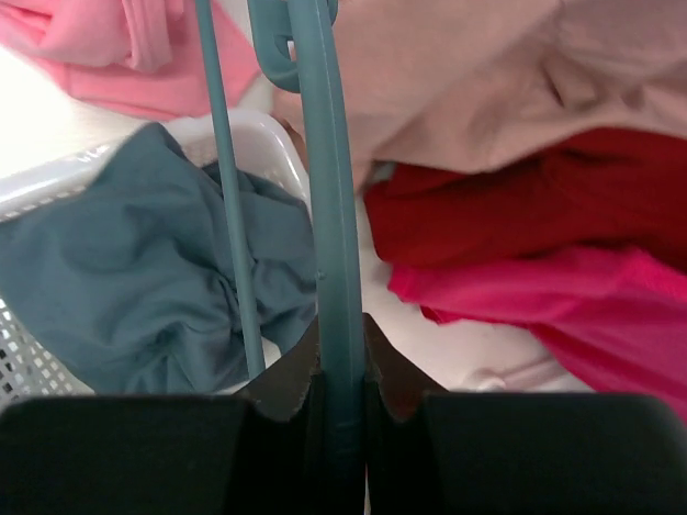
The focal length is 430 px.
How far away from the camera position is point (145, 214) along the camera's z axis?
26.7cm

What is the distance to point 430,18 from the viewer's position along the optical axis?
206mm

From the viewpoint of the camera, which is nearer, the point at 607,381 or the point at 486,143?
the point at 486,143

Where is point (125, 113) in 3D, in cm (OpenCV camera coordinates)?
(-18.5, -12.2, 36.6)

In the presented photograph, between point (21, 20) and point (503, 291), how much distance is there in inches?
15.24

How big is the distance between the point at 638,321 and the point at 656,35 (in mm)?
153

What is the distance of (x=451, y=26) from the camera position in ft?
0.650

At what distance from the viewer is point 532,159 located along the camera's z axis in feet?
0.912

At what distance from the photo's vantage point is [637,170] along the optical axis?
0.715 feet

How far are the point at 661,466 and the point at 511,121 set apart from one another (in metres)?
0.263

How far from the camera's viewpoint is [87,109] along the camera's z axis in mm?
363

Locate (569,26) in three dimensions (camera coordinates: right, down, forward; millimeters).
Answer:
(103, -105, 194)

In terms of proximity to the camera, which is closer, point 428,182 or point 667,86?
point 667,86

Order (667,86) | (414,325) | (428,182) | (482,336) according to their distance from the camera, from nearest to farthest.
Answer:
(667,86) < (428,182) < (414,325) < (482,336)

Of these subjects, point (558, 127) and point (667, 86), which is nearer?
point (667, 86)

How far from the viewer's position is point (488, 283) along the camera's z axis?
31.5 centimetres

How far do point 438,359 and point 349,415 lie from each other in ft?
1.544

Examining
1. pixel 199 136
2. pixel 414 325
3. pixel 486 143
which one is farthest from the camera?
pixel 414 325

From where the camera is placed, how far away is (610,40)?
0.194 meters

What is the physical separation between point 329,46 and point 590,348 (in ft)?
1.286

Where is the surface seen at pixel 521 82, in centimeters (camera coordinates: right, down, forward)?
(11.1, -10.9, 26.6)

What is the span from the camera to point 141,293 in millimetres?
279

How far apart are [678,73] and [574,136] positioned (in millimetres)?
51
